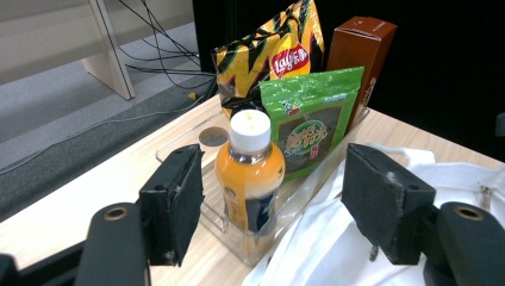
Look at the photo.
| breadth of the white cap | 28mm |
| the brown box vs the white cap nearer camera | the white cap |
